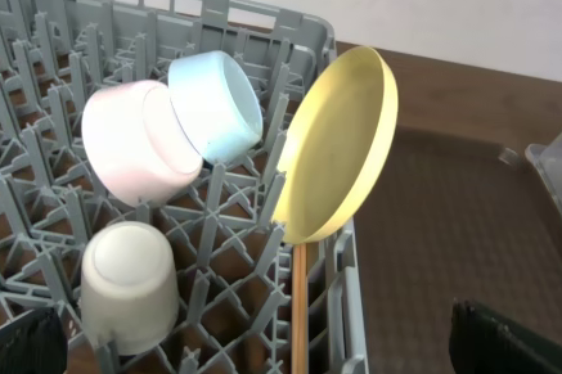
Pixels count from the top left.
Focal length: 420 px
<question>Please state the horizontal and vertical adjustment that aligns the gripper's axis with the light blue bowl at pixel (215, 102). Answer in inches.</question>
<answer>1.3 to the left, 1.1 down</answer>
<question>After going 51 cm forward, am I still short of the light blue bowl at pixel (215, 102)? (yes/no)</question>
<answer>no</answer>
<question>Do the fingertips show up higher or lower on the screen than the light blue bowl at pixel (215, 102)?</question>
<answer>lower</answer>
